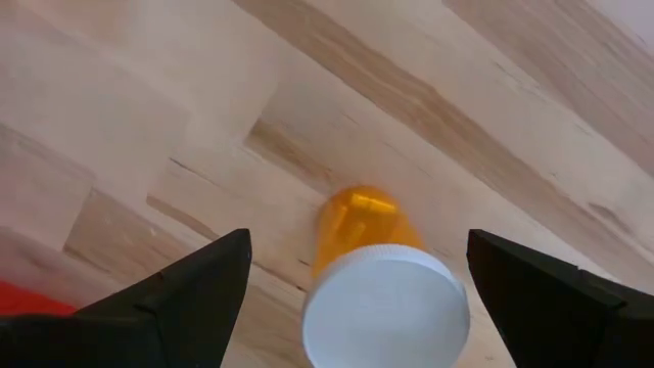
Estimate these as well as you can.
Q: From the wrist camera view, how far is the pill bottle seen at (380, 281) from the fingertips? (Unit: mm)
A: The distance from the fingertips to the pill bottle seen at (380, 281) is 28 mm.
